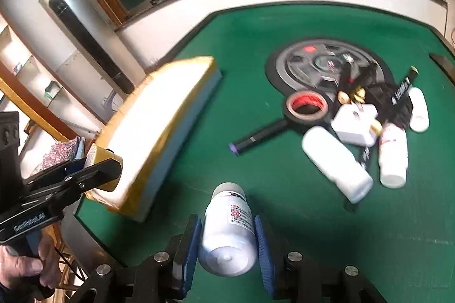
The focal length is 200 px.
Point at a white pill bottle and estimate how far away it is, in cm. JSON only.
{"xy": [229, 235], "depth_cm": 9.4}
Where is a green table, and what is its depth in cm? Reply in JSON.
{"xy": [366, 241], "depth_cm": 13.2}
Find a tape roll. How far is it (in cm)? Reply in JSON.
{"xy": [308, 105], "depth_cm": 19.3}
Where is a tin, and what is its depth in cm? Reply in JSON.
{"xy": [106, 154], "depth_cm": 16.8}
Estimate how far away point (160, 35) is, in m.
1.278
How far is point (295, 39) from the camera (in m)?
0.314
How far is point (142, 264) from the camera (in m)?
0.072
